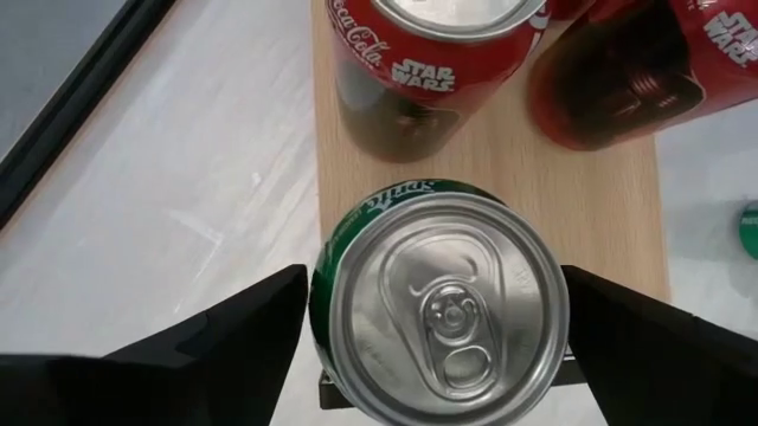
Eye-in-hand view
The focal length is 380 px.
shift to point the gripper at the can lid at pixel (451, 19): right 0.6cm, up 6.8cm
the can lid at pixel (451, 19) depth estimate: 8.9cm
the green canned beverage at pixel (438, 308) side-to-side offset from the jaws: right 0.2cm
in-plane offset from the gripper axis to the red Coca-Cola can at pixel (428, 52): right 0.1cm, up 6.1cm
